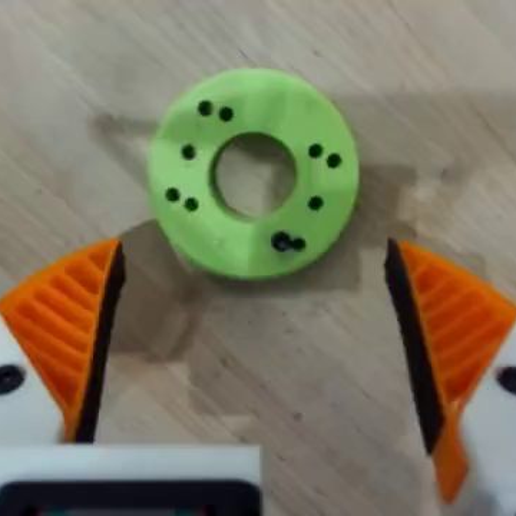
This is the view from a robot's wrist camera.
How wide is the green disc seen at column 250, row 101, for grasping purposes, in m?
0.089 m

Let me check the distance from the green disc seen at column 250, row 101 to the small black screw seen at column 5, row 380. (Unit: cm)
14.3 cm

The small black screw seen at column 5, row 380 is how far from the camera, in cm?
13.9 cm

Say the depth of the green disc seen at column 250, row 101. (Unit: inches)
8.7 in

